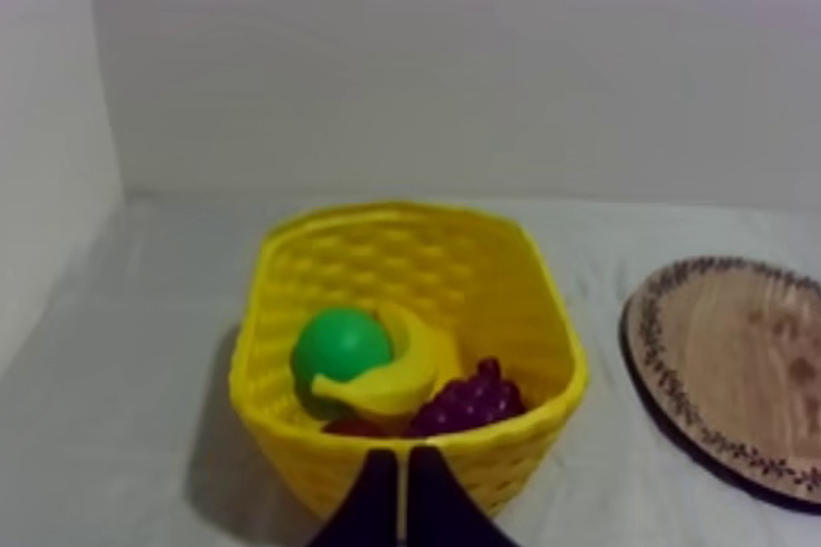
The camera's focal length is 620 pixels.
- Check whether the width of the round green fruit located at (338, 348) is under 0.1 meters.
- Yes
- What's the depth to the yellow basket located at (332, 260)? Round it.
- 46 centimeters
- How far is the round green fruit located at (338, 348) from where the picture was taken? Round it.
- 40 centimeters
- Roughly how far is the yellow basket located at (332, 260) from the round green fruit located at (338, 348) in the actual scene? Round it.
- 9 centimeters
